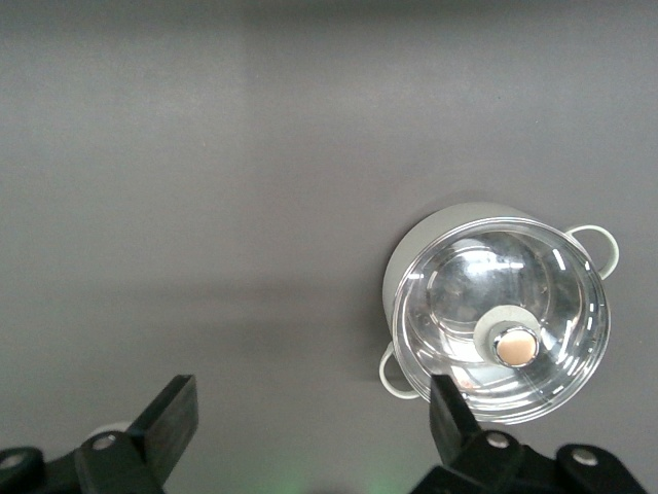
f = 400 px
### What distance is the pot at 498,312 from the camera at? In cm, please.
41.0 centimeters

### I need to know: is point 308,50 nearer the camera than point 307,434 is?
Yes

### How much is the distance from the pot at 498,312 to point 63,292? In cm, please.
62.4 centimeters

